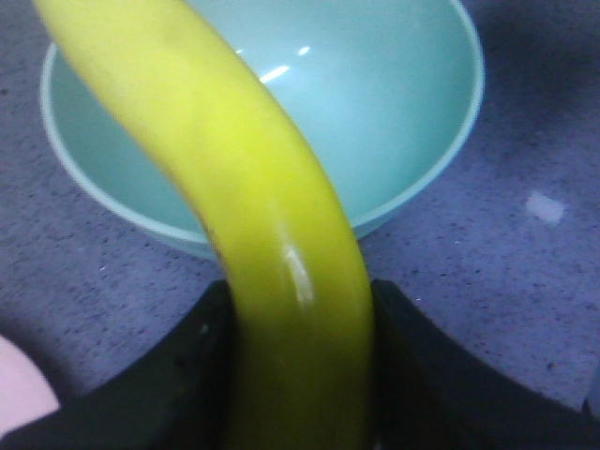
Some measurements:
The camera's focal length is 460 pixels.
[request] How much distance separates the camera from point 105,226? Answer in a sentence.
[reply] The range from the camera to point 105,226 is 27.0cm.
[request] Is point 65,412 at a shallower depth than point 547,118? Write 1 for yes and 0 for no.
[reply] 1
[request] How much distance separates the camera from point 274,151? Answer in a sentence.
[reply] Relative to the camera, point 274,151 sits at a depth of 11.3cm.
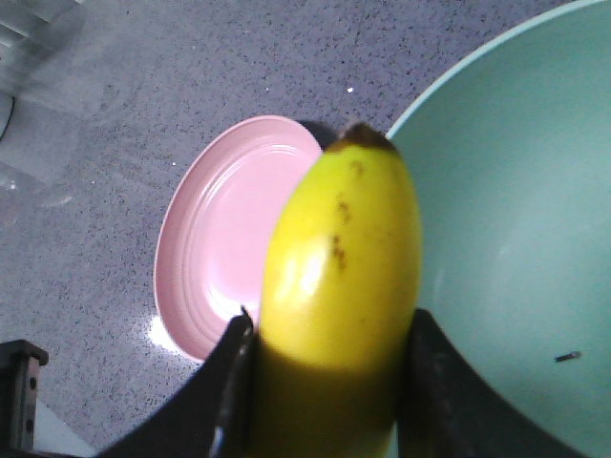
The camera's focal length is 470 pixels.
[request] How much distance separates the camera from point 100,365? Answer in a sentence.
[reply] The range from the camera to point 100,365 is 45.4cm.
[request] Is point 563,149 at a shallower depth than point 95,38? Write 1 for yes and 0 for no.
[reply] 1
[request] How much distance separates the camera from point 158,310? Answer in a sentence.
[reply] Relative to the camera, point 158,310 sits at a depth of 39.5cm.
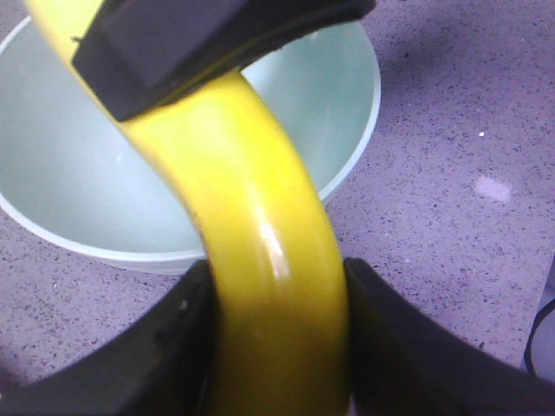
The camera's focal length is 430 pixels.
[request] How much distance separates the camera from point 127,20? Answer in a sentence.
[reply] The range from the camera to point 127,20 is 9.0cm.
[request] Is point 395,225 at a shallower depth than point 31,158? Write 1 for yes and 0 for no.
[reply] 0
[request] How much distance separates the camera from point 434,118? Answer in a sentence.
[reply] Relative to the camera, point 434,118 sits at a depth of 32.3cm.
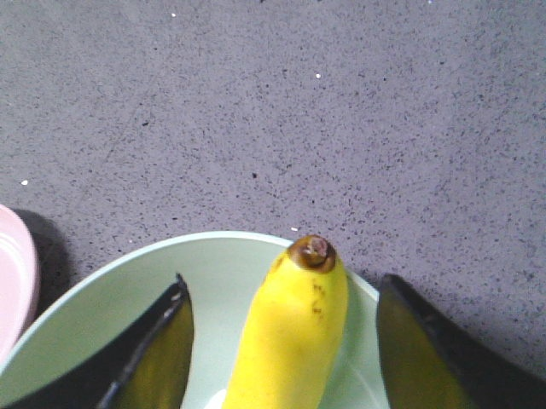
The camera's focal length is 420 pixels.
[request] How much distance separates the camera from point 511,329? Answer in a sentence.
[reply] The range from the camera to point 511,329 is 23.3cm.
[request] Is point 130,286 at a shallower depth than point 9,244? Write 1 for yes and 0 for no.
[reply] 1
[request] How much distance separates the camera from point 139,374? Answer in a sentence.
[reply] Relative to the camera, point 139,374 sits at a depth of 7.5cm.
